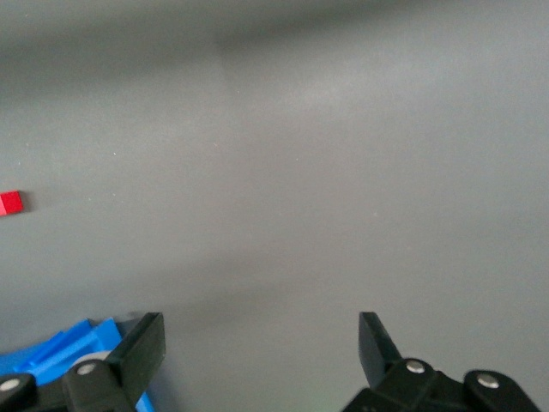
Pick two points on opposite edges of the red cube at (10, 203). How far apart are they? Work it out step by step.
Real size ~ 4.0 cm
Endpoints: (9, 191), (12, 214)
Apparent size = sqrt((12 - 9)**2 + (214 - 191)**2) = 23 px
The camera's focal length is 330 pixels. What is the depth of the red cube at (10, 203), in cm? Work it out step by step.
Distance = focal length * real size / apparent size = 330 * 4.0 / 23 = 57.4 cm
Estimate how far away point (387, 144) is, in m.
0.56
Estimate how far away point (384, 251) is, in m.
0.59
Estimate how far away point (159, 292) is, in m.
0.60
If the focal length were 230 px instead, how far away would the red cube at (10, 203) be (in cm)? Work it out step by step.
Distance = focal length * real size / apparent size = 230 * 4.0 / 23 = 40.0 cm
